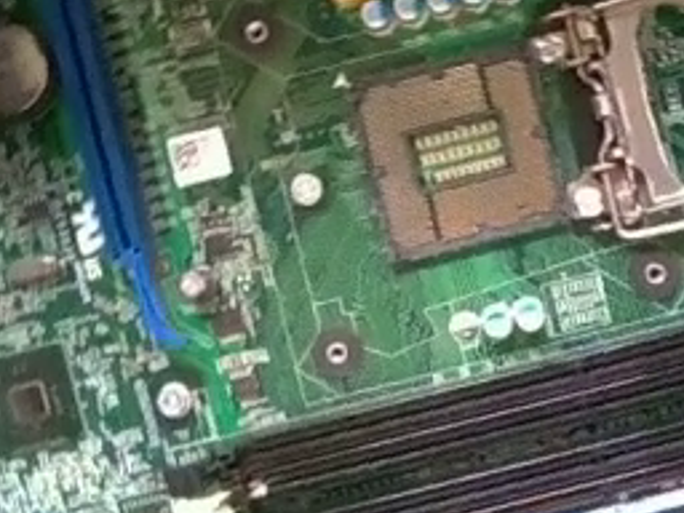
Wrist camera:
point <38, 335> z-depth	9.9 in
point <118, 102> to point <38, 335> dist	2.2 in
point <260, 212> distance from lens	9.7 in
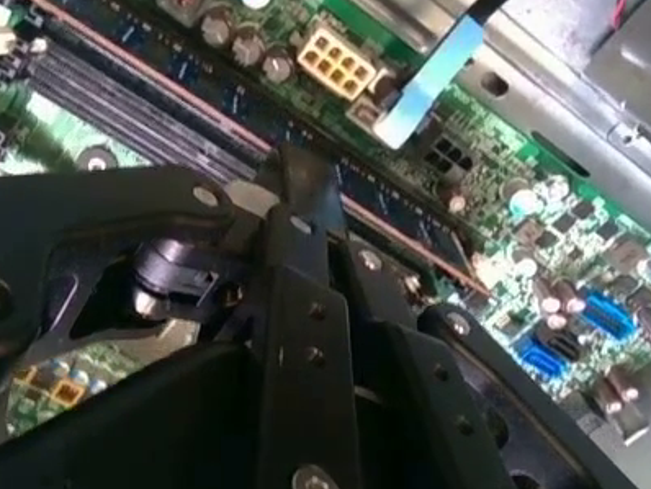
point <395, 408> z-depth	3.5 in
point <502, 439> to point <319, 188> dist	2.6 in
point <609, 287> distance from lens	8.6 in
